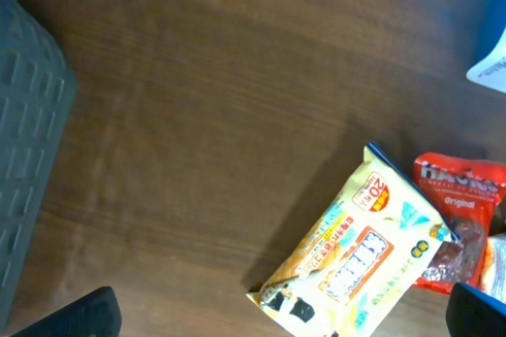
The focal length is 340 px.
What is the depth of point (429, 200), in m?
0.34
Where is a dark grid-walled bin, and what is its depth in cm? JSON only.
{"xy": [14, 80], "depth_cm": 23.8}
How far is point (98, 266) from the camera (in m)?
0.36
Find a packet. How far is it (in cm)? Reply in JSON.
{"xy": [329, 295], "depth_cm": 34.6}
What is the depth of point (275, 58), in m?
0.37
